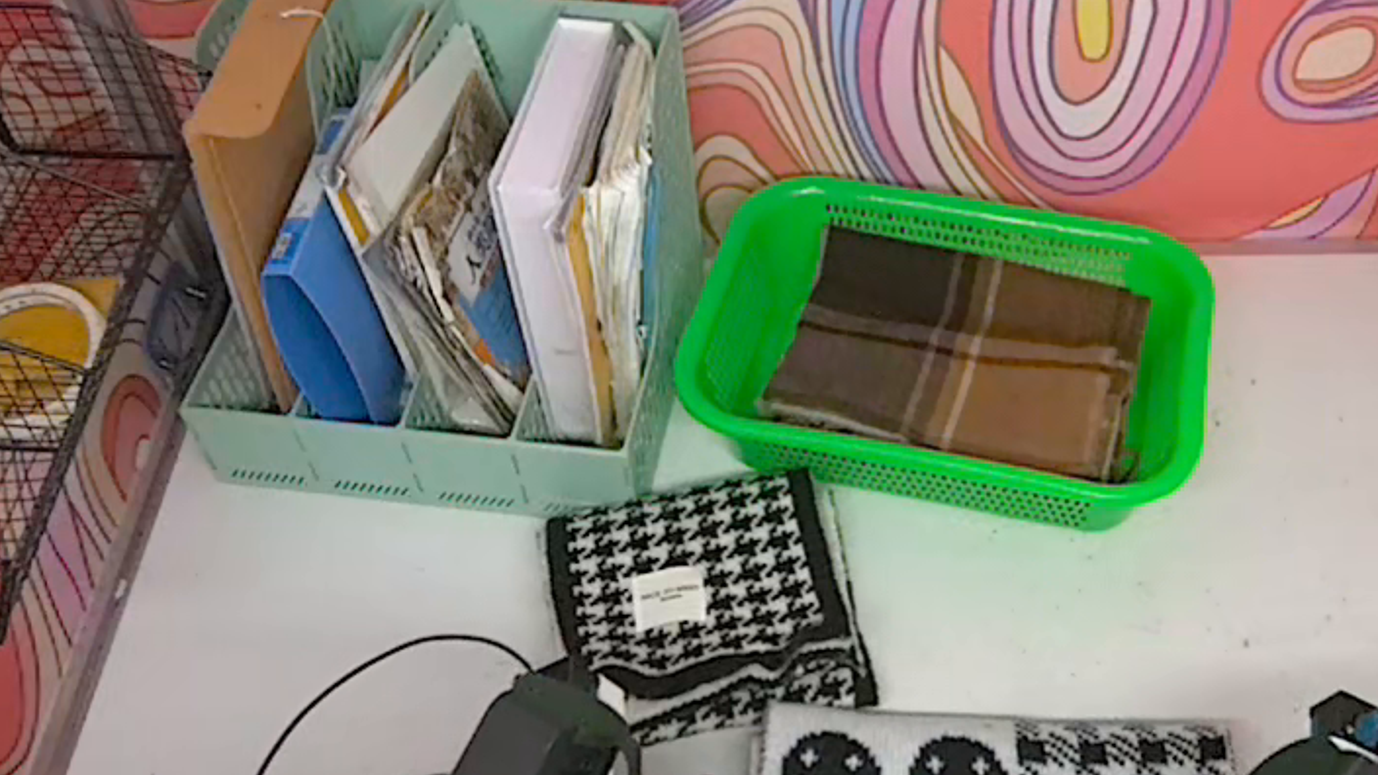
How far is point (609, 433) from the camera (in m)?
1.055
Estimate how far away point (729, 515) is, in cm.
100.1
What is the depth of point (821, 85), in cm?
114.6
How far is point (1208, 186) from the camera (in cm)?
121.8
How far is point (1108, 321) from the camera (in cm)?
111.2
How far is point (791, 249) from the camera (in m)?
1.139
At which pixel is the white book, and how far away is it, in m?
(574, 171), 0.906 m
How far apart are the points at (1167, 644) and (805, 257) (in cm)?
41.0
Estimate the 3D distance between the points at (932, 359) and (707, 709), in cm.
32.5
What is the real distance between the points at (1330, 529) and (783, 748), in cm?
44.7
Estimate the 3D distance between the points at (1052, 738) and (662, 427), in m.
0.388
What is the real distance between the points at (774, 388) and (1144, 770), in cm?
37.7
